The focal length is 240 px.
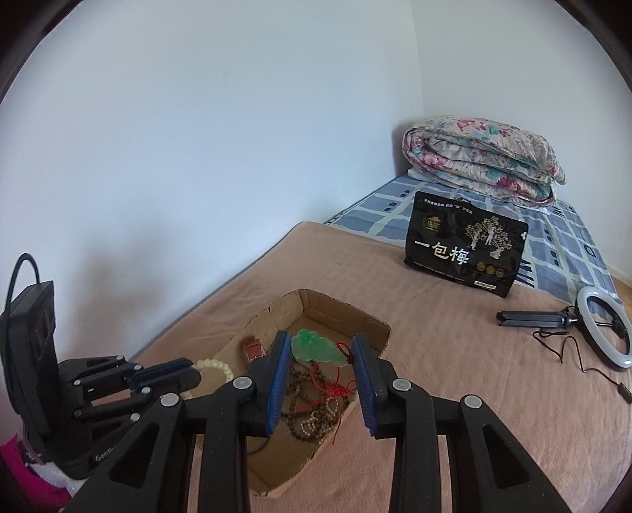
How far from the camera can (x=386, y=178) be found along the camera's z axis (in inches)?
38.18

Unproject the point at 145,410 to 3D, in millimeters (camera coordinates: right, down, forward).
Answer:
(-113, 89, 110)

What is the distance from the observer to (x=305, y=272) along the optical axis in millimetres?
502

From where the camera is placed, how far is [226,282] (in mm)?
517

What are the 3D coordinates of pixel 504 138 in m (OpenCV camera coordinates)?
(0.713, -0.518, 0.611)

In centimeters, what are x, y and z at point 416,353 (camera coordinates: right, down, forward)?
(14.5, 11.7, 32.5)

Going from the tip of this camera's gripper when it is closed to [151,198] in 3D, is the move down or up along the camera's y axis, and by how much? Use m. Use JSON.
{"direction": "up", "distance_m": 0.167}

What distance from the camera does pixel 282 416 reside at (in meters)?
0.269

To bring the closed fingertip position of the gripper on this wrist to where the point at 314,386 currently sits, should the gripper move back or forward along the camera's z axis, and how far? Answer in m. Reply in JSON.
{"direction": "forward", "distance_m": 0.170}

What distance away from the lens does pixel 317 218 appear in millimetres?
699

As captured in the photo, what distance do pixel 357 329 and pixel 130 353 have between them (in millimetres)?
446

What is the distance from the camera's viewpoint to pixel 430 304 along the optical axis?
1.295 ft

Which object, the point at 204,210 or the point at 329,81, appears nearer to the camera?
the point at 204,210

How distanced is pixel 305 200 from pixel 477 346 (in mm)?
535

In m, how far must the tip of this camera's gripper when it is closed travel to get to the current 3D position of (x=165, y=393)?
0.122

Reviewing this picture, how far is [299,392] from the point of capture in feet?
0.955

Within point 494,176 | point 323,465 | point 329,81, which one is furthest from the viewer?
point 494,176

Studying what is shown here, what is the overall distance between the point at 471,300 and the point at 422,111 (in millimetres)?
1259

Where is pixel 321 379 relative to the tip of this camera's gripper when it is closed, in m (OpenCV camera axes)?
(0.003, 0.103, 0.173)

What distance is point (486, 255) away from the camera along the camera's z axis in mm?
370

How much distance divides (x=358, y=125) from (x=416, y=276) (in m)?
0.569

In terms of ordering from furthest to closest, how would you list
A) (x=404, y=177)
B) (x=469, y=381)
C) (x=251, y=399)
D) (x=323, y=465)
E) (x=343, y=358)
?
(x=404, y=177) > (x=469, y=381) > (x=323, y=465) > (x=343, y=358) > (x=251, y=399)

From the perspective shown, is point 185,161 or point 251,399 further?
point 185,161

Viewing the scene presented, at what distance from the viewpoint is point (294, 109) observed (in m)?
0.494

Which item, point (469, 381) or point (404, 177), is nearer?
point (469, 381)

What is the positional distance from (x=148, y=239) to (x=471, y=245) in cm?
59.0

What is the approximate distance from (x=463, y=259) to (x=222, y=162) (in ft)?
1.642
